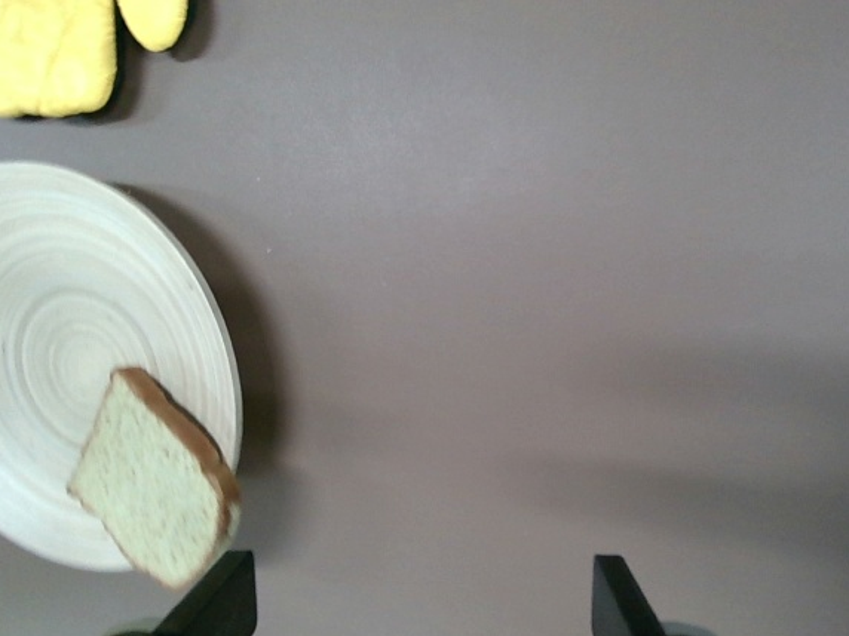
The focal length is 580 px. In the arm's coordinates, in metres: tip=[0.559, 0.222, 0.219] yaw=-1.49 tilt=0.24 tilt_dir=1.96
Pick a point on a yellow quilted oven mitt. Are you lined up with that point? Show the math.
Yellow quilted oven mitt: pixel (52, 48)
Spot straight below the gripper: (524, 386)
Offset right in the image ≈ -0.314 m
Offset up in the image ≈ 0.224 m
Image right, in the arm's axes = (cos(yaw), sin(yaw)) = (cos(-1.49), sin(-1.49)) = (0.081, -0.997)
Image up, in the arm's axes = (-sin(yaw), cos(yaw)) = (0.997, 0.081)
Move = offset right · image right + offset up · image up = -0.314 · (0.081, -0.997) + 0.224 · (0.997, 0.081) = (0.198, 0.331) m
New position = tip + move = (0.559, 0.222) + (0.198, 0.331) = (0.757, 0.553) m
Length of the move = √(0.198² + 0.331²) = 0.386 m
Lined up (within 0.02 m)? 0.386 ≥ 0.02, so no
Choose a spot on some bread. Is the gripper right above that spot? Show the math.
Bread: pixel (155, 478)
Spot straight below the gripper: (524, 386)
Offset right in the image ≈ -0.259 m
Offset up in the image ≈ -0.069 m
Image right, in the arm's axes = (cos(yaw), sin(yaw)) = (cos(-1.49), sin(-1.49)) = (0.081, -0.997)
Image up, in the arm's axes = (-sin(yaw), cos(yaw)) = (0.997, 0.081)
Move = offset right · image right + offset up · image up = -0.259 · (0.081, -0.997) + (-0.069) · (0.997, 0.081) = (-0.090, 0.253) m
New position = tip + move = (0.559, 0.222) + (-0.090, 0.253) = (0.469, 0.475) m
Length of the move = √((-0.090)² + 0.253²) = 0.269 m
Lined up (within 0.02 m)? 0.269 ≥ 0.02, so no
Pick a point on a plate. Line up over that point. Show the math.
Plate: pixel (95, 289)
Spot straight below the gripper: (524, 386)
Offset right in the image ≈ -0.312 m
Offset up in the image ≈ 0.063 m
Image right, in the arm's axes = (cos(yaw), sin(yaw)) = (cos(-1.49), sin(-1.49)) = (0.081, -0.997)
Image up, in the arm's axes = (-sin(yaw), cos(yaw)) = (0.997, 0.081)
Move = offset right · image right + offset up · image up = -0.312 · (0.081, -0.997) + 0.063 · (0.997, 0.081) = (0.038, 0.316) m
New position = tip + move = (0.559, 0.222) + (0.038, 0.316) = (0.597, 0.538) m
Length of the move = √(0.038² + 0.316²) = 0.318 m
Lined up to begin with (within 0.02 m)? 0.318 ≥ 0.02, so no
